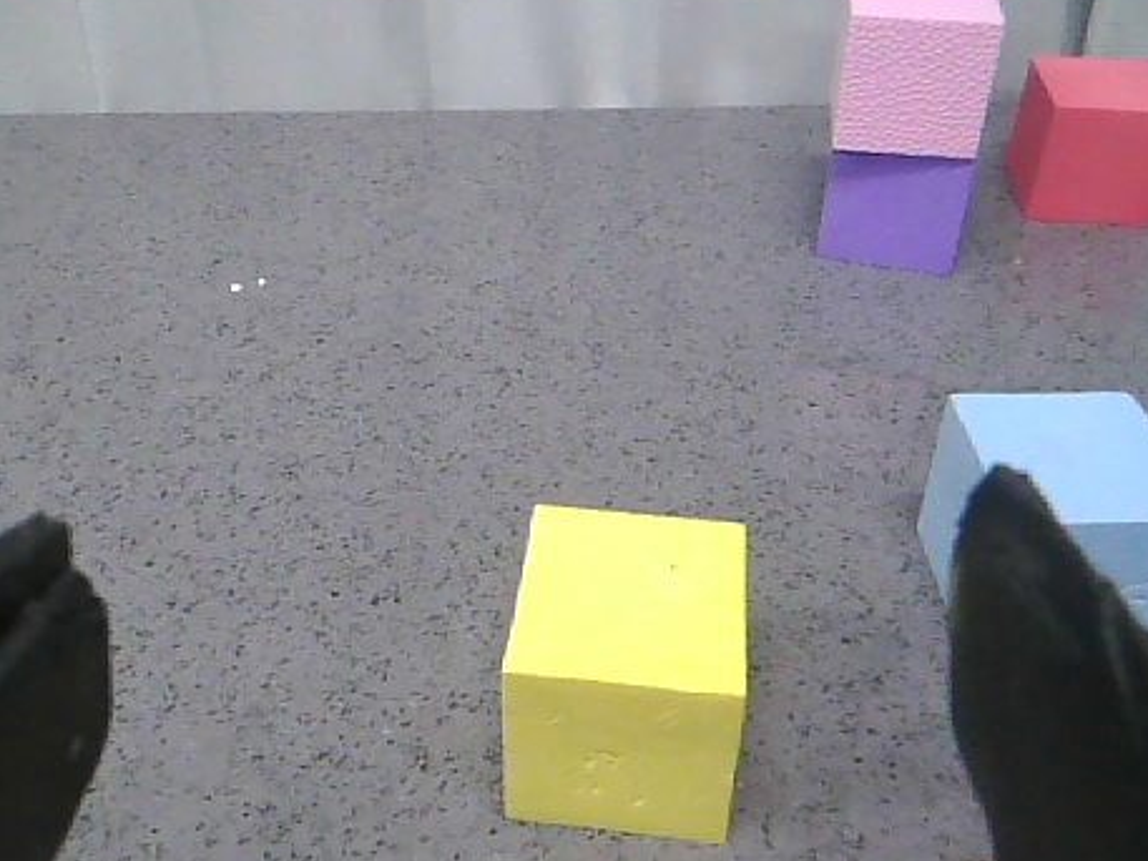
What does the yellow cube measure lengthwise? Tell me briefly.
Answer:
I'd say 8.3 cm.
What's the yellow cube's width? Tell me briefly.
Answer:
I'd say 5.9 cm.
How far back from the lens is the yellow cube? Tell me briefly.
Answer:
It's about 30.9 cm away.
